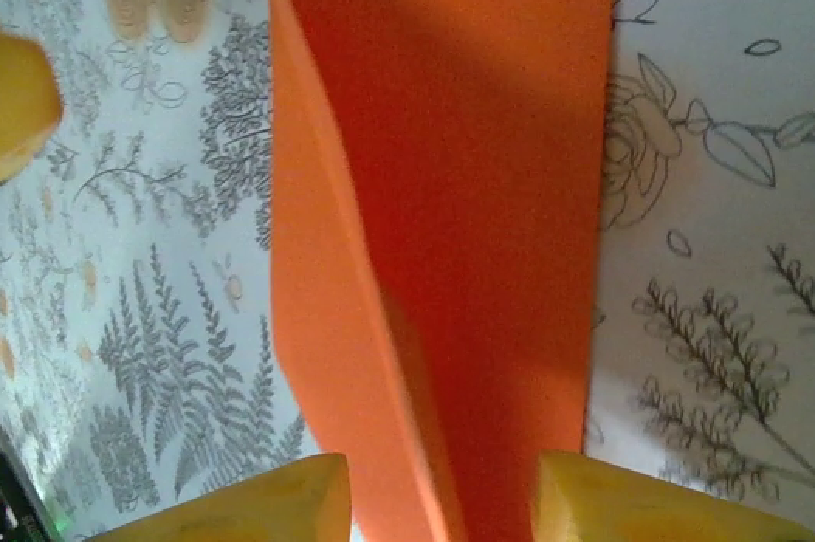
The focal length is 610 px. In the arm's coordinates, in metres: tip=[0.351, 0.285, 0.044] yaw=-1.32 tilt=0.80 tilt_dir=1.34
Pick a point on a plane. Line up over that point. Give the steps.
Plane: at (460, 189)
Going straight down, the gripper lands at: (536, 428)
Gap right in the image ~ -0.016 m
Gap up in the image ~ 0.044 m
Image right, in the arm's axes = (cos(yaw), sin(yaw)) = (cos(-1.32), sin(-1.32)) = (0.248, -0.969)
Image up, in the arm's axes = (-sin(yaw), cos(yaw)) = (0.969, 0.248)
Move = gap right * image right + gap up * image up = -0.016 * (0.248, -0.969) + 0.044 * (0.969, 0.248) = (0.039, 0.026) m
Target = tip + move = (0.351, 0.285) + (0.039, 0.026) = (0.390, 0.311) m
Length of the move = sqrt(0.039**2 + 0.026**2) = 0.047 m
Already lined up (within 0.02 m)? 0.047 >= 0.02, so no
